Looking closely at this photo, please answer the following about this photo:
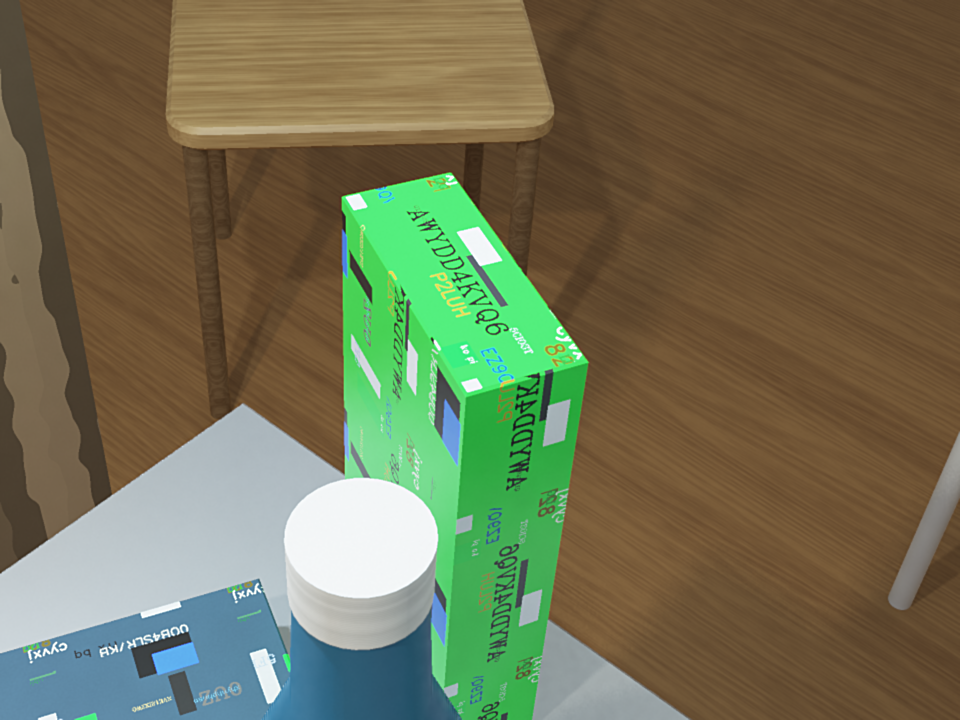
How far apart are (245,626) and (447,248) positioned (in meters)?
0.171

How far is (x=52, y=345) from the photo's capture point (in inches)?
27.82

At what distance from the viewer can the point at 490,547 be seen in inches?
16.40

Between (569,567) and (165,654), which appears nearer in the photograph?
(165,654)

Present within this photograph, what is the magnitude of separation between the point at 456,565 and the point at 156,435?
144.7 centimetres

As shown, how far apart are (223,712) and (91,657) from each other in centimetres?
5.2

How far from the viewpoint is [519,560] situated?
1.404 ft

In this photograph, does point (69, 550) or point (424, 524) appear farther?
point (69, 550)

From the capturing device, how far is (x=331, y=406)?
185.8 cm

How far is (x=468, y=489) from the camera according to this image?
1.288ft

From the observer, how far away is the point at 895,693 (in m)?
1.581

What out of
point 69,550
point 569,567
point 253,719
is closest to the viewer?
point 253,719

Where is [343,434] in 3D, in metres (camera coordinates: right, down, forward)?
(-0.180, 0.098, 1.822)

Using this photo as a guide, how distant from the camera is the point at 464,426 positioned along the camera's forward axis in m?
0.373

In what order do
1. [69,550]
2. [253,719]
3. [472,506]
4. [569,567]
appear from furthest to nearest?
1. [569,567]
2. [69,550]
3. [253,719]
4. [472,506]

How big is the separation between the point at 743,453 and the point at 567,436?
1484 mm

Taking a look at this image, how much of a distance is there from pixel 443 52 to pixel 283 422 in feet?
1.740

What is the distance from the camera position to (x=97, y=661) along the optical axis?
0.480 m

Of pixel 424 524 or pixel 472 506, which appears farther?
pixel 472 506

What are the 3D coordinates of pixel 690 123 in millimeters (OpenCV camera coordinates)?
(367, -412, 2407)

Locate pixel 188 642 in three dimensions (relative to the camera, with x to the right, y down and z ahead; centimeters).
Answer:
(-10.3, 10.0, 48.8)

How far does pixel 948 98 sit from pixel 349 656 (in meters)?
2.467

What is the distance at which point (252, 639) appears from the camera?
19.29 inches
